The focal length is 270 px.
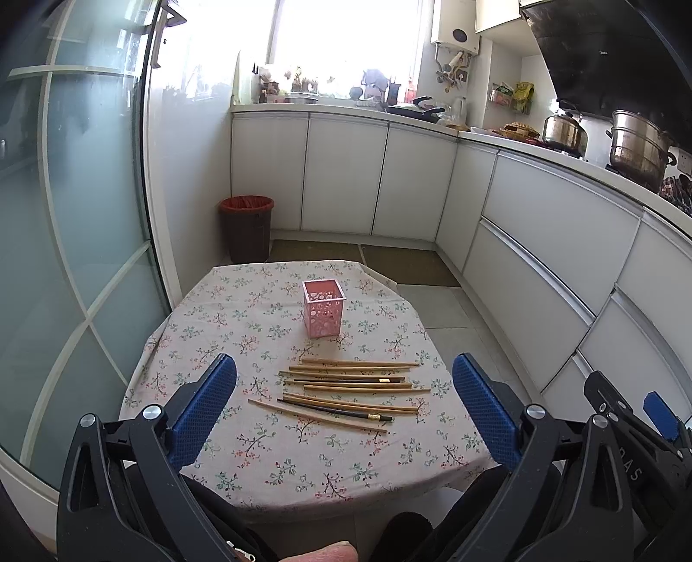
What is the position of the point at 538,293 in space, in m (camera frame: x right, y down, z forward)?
(0.651, 0.035, 0.735)

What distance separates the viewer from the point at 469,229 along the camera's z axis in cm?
119.6

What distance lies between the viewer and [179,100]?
1.904 ft

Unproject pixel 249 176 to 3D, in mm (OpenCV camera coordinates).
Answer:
(-513, -566, 1274)

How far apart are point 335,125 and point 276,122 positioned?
0.983ft

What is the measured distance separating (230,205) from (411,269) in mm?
1011

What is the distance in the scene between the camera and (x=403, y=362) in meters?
0.530

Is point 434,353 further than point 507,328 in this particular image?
No

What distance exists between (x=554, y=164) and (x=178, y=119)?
1238mm

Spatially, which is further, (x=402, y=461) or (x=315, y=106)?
(x=315, y=106)

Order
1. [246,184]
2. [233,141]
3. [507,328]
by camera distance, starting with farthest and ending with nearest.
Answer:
[246,184]
[233,141]
[507,328]

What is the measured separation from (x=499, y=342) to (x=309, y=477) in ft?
3.183

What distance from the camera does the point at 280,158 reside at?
1237 mm

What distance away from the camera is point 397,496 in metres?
0.318

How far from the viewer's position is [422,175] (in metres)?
1.345

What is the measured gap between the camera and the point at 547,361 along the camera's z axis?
25.73 inches

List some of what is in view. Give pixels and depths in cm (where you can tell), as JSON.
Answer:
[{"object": "red liner", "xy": [247, 204]}, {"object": "flowered cloth", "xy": [260, 454], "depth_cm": 33.1}, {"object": "pink perforated holder", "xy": [323, 308], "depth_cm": 52.7}, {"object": "glass door", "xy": [78, 216]}]

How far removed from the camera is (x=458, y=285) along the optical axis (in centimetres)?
134.4
